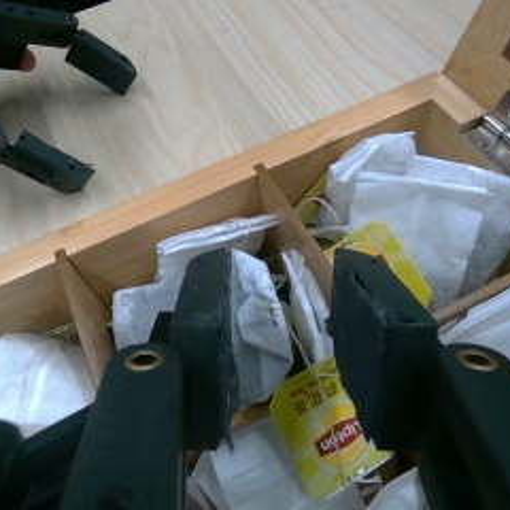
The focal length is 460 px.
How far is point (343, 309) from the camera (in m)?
0.091
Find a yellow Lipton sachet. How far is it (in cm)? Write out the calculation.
Pixel: (319, 432)
Endpoints: (294, 378), (349, 479)
Size in the image = √((349 - 294)² + (479 - 378)²) = 115 px
Real size ≈ 3.0 cm
Distance from the camera = focal length × real size / size in the image = 460 × 3.0 / 115 = 12.0 cm
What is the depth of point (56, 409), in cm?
13.3
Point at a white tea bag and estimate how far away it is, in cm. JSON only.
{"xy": [260, 309], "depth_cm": 10.4}
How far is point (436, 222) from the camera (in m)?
0.143
